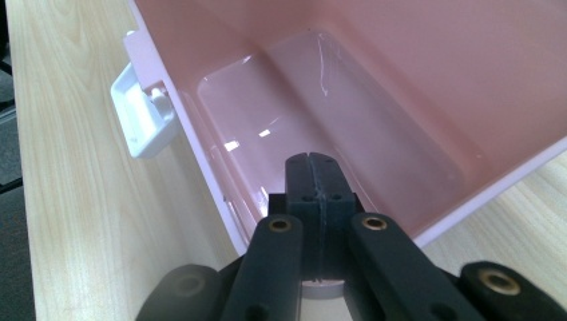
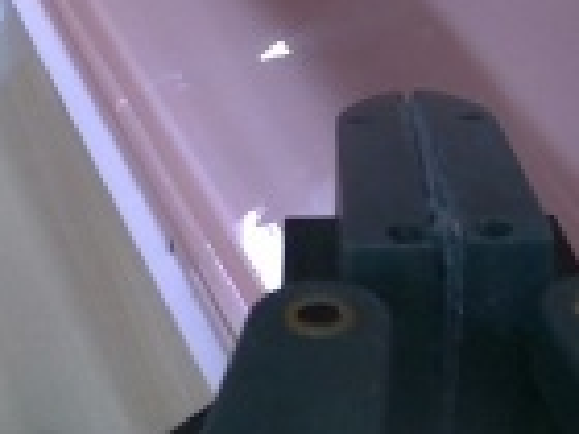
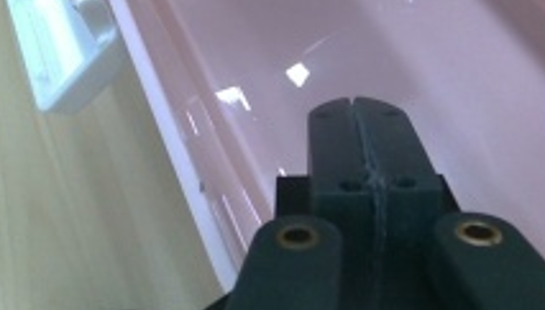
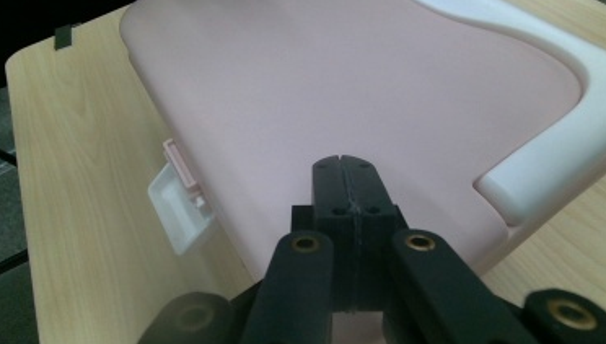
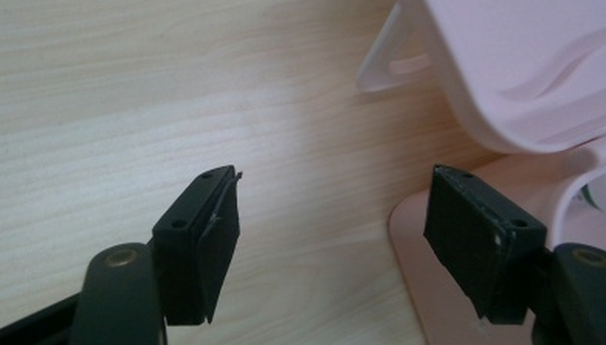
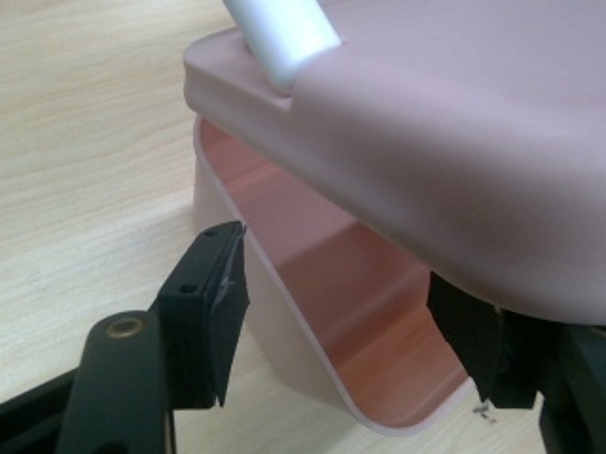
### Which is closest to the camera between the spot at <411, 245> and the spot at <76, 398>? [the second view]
the spot at <411, 245>

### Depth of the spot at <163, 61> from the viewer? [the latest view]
approximately 307 mm

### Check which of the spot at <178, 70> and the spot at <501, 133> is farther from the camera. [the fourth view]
the spot at <178, 70>

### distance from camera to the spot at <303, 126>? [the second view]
approximately 231 mm

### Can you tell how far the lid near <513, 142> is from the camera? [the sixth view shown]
approximately 61 mm

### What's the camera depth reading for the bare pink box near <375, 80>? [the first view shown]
approximately 250 mm

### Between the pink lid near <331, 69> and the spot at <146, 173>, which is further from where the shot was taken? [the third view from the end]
the spot at <146, 173>

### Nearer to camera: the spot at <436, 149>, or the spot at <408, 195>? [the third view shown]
the spot at <408, 195>

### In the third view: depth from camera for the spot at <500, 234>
approximately 70 mm

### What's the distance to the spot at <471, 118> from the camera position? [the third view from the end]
approximately 111 mm

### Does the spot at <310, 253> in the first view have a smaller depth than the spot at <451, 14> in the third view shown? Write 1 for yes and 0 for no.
1

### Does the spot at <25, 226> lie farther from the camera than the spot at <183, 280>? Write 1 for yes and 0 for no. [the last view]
1

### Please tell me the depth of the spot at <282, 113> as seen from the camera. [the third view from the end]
approximately 137 mm

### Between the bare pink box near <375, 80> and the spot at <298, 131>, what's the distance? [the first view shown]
approximately 81 mm

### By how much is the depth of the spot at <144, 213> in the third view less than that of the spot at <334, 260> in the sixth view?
70 mm

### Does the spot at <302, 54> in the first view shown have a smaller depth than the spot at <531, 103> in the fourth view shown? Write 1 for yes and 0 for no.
0

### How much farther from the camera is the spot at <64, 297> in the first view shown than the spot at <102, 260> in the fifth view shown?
131 mm

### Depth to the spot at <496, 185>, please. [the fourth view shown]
approximately 94 mm

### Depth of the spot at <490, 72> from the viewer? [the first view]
approximately 180 mm

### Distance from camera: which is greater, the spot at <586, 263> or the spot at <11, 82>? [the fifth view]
the spot at <11, 82>

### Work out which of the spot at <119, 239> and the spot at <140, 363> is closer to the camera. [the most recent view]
the spot at <140, 363>

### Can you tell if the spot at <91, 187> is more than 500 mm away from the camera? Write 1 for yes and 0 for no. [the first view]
0

